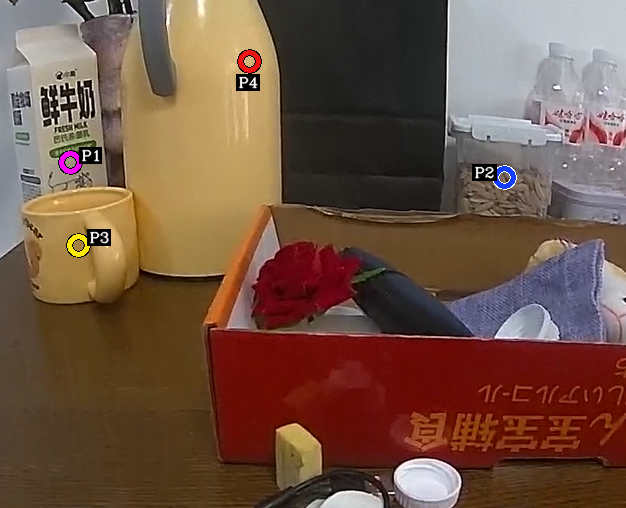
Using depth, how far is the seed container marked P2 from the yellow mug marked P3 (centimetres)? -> 42.2 centimetres
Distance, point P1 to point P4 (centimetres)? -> 21.1 centimetres
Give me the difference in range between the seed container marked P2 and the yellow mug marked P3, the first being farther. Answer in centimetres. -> 17.3 centimetres
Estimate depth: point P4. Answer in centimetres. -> 49.9 centimetres
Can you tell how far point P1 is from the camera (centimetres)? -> 57.8 centimetres
